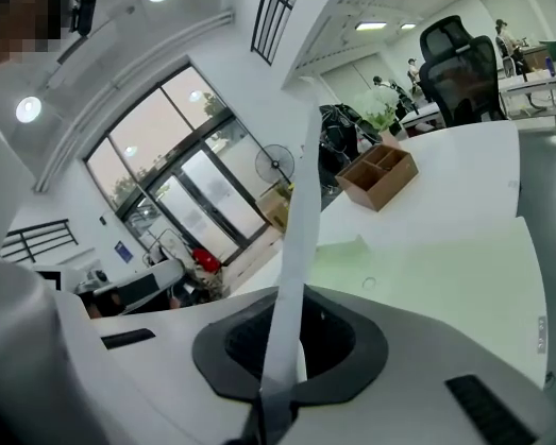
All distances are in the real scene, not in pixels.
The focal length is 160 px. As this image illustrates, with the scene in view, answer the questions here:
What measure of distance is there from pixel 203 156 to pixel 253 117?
4.428ft

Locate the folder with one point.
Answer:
[448,268]

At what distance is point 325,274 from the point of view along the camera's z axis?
37.4 centimetres

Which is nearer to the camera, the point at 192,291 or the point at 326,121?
the point at 326,121

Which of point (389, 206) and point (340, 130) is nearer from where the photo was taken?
point (389, 206)

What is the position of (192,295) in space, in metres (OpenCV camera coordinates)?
(-1.291, 1.113, 2.235)

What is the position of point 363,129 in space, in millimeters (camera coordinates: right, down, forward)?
(1140, -1268, 1782)

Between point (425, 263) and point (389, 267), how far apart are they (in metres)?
0.068

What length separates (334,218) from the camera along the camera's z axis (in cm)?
54.7

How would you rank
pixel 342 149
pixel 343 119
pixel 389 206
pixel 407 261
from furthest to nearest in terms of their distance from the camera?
pixel 342 149
pixel 343 119
pixel 389 206
pixel 407 261

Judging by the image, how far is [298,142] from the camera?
3243 mm

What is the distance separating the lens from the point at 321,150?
2.646 meters

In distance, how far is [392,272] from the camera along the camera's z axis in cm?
24.9

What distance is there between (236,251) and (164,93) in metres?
4.052

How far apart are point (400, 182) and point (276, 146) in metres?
2.935

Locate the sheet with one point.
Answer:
(304,225)

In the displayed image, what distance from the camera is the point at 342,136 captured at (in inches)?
74.55

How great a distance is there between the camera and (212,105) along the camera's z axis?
297.3 centimetres

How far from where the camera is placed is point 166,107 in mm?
2755
